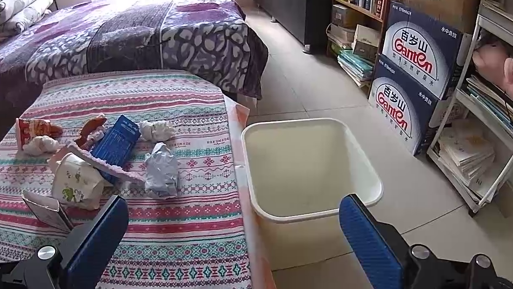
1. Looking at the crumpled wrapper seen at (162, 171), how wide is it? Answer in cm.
5.0
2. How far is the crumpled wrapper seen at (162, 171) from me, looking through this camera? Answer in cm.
36.3
